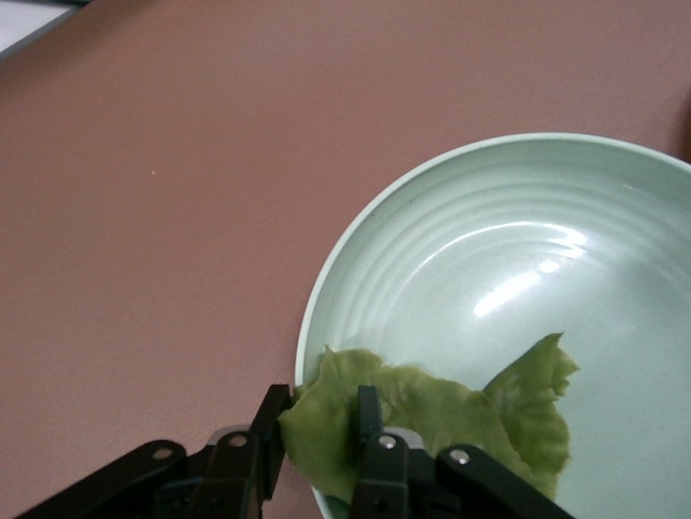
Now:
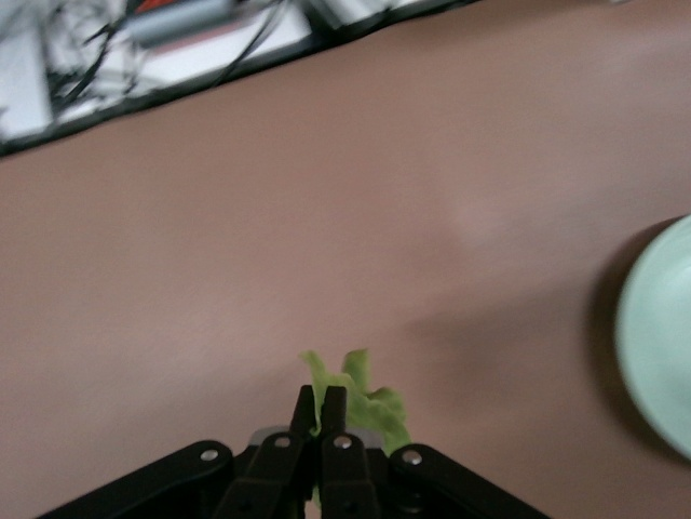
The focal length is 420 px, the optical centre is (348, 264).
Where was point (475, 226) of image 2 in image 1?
[103, 311]
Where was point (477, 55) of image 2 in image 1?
[85, 72]
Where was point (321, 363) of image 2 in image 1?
moved
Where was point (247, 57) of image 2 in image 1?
out of view
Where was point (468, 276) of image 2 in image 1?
[99, 399]
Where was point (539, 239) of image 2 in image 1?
[204, 301]
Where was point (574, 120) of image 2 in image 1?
[229, 111]
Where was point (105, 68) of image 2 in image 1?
out of view
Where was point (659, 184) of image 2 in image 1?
[371, 159]
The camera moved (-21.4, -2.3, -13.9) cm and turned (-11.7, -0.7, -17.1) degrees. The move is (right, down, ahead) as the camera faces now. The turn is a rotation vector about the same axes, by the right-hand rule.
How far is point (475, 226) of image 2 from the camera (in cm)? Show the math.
In image 1: (103, 311)
Lens distortion: small
Without the rotation = (103, 311) rotated by (11.7, 0.7, 17.1) degrees = (116, 152)
Shift in x = 116 - 475 = -359 px
Pixels from centre = 116 - 348 = -232 px
Depth = (focal length * move right - pixels from centre * move ahead) / shift = (420 * (-21.4) - (-232) * (-13.9)) / (-359) = (-8988 - 3224.8) / (-359) = -12212.8 / (-359) = 34.0 cm
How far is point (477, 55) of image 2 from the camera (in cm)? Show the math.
In image 1: (85, 72)
Lens distortion: small
Without the rotation = (85, 72) rotated by (11.7, 0.7, 17.1) degrees = (145, -124)
Shift in x = 145 - 477 = -332 px
Pixels from centre = 145 - 348 = -203 px
Depth = (focal length * move right - pixels from centre * move ahead) / shift = (420 * (-21.4) - (-203) * (-13.9)) / (-332) = (-8988 - 2821.7) / (-332) = -11809.7 / (-332) = 35.6 cm
